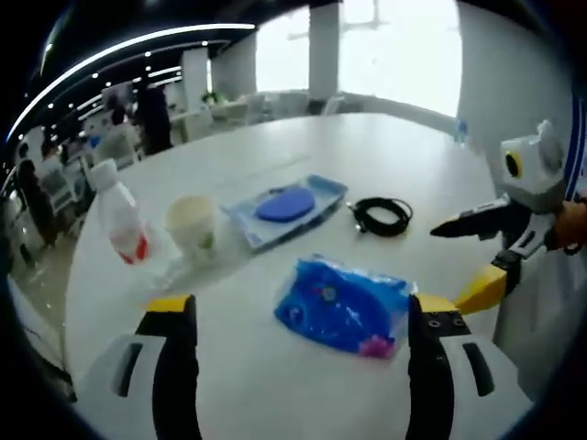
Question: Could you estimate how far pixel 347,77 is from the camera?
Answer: 2273 mm

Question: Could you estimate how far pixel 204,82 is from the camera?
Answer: 3934 mm

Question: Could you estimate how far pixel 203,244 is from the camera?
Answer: 213 mm

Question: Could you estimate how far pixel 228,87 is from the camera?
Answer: 4429 mm

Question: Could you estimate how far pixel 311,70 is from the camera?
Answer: 2552 mm

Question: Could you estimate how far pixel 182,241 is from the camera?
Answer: 195 mm

